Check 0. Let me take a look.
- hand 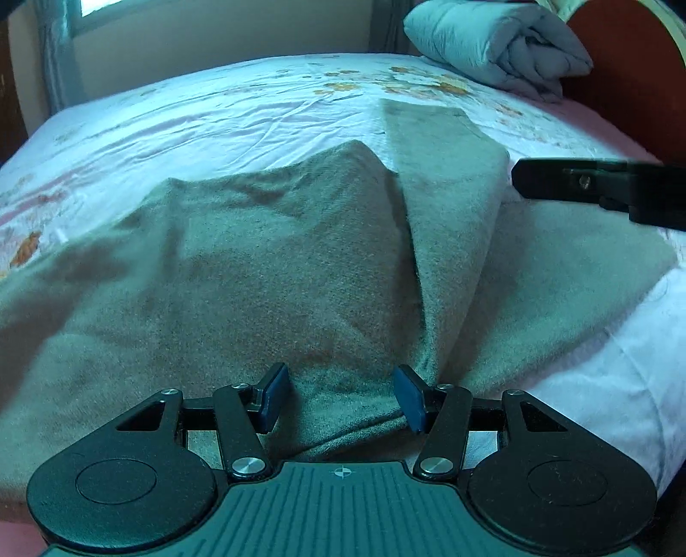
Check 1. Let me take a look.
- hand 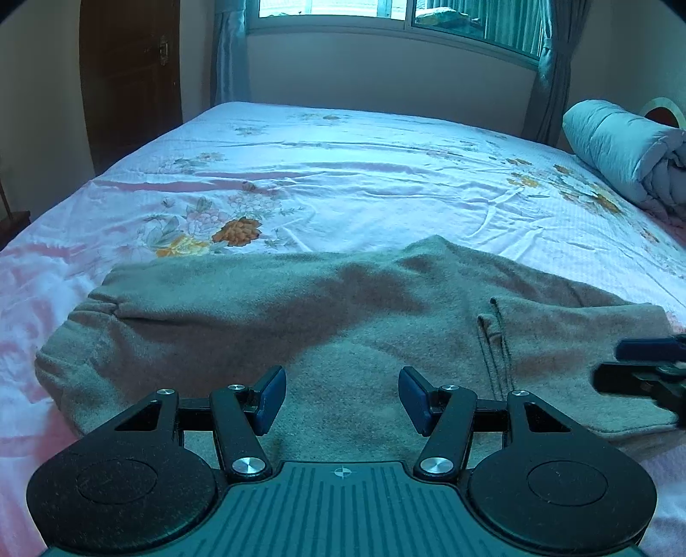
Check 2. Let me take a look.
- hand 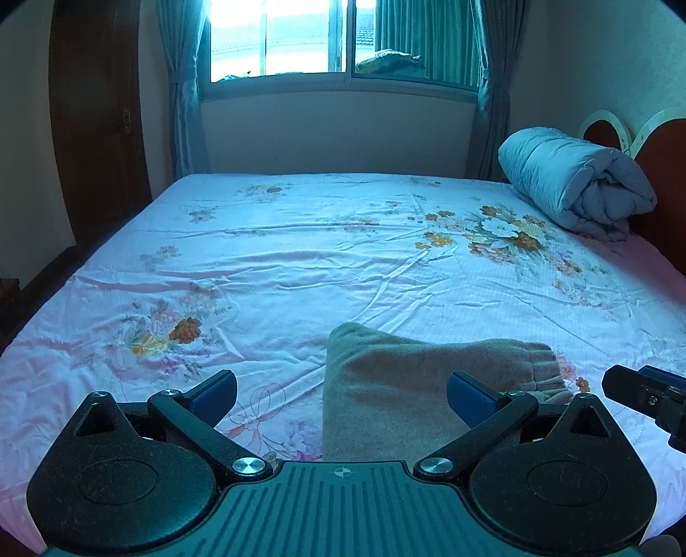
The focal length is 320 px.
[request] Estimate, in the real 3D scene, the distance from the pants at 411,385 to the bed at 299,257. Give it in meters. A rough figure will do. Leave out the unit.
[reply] 0.41
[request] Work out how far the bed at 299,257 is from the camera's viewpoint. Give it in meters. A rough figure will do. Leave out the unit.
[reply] 0.68
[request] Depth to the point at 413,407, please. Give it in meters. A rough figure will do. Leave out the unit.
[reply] 0.34
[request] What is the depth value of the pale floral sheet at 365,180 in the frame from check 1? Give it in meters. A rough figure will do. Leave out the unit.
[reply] 0.48
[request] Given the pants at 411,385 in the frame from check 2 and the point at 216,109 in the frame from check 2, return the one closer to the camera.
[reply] pants at 411,385 in the frame from check 2
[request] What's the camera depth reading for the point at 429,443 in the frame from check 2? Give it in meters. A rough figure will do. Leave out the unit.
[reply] 0.30
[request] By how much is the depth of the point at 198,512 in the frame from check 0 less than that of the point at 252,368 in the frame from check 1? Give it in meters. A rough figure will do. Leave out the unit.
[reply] 0.16
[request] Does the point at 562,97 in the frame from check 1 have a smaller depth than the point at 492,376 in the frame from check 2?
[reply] no
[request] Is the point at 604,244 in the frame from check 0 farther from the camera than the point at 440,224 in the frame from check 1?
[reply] no
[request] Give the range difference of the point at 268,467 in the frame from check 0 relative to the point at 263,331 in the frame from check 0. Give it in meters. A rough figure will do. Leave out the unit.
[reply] -0.10
